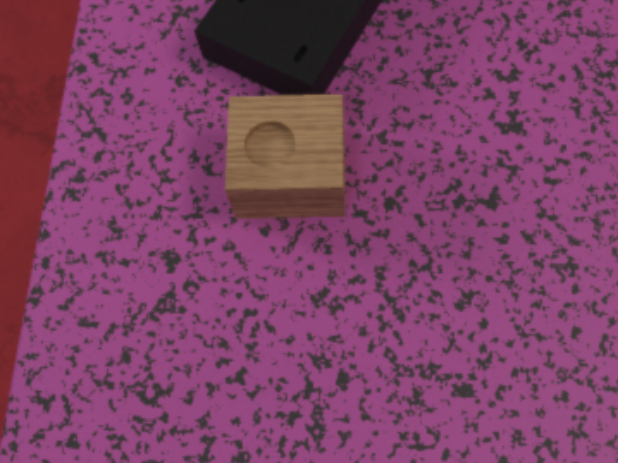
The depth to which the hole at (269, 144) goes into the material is 0.7 cm.
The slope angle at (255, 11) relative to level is 0 deg.
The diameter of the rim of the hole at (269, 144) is 2.9 cm.
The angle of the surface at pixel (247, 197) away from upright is 1 deg.
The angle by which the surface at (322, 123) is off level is 0 deg.
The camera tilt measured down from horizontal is 70 deg.
